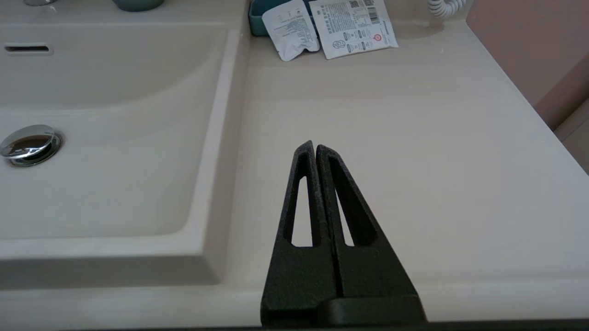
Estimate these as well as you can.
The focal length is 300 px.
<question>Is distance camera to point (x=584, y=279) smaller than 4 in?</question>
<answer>No.</answer>
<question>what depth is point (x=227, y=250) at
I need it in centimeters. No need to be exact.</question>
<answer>Its depth is about 27 cm.</answer>
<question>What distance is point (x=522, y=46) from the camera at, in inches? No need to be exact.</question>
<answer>Roughly 23 in.</answer>
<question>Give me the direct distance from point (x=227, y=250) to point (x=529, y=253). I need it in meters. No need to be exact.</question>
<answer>0.27 m</answer>
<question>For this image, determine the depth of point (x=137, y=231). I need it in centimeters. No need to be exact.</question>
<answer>Roughly 32 cm from the viewpoint.</answer>
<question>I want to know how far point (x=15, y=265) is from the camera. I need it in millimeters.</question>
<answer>Its depth is about 218 mm.</answer>
